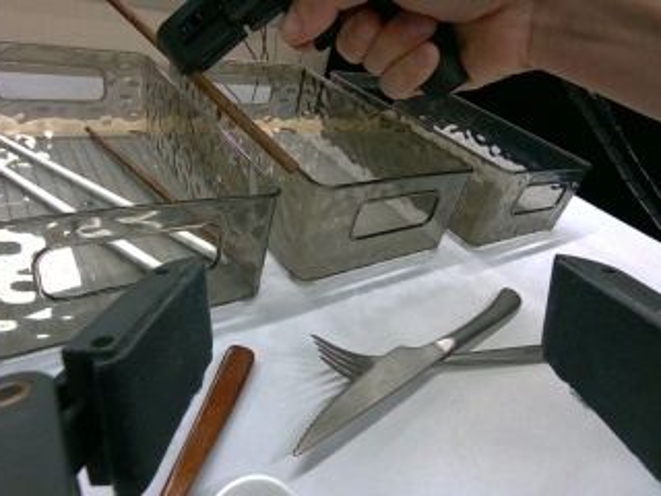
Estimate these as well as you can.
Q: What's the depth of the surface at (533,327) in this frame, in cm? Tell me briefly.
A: The distance between the lens and the surface at (533,327) is 32.6 centimeters.
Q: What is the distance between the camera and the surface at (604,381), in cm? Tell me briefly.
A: The surface at (604,381) lies at roughly 8.2 centimeters from the camera.
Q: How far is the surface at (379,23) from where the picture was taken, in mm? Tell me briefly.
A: From the viewpoint of this photo, the surface at (379,23) is 197 millimeters away.
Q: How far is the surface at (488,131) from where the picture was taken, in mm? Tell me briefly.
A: The estimated depth of the surface at (488,131) from the camera is 525 millimeters.
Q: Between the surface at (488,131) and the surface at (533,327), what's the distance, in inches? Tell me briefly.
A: Between the surface at (488,131) and the surface at (533,327), the distance is 11.1 inches.
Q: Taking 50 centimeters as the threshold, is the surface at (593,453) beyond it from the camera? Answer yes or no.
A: no
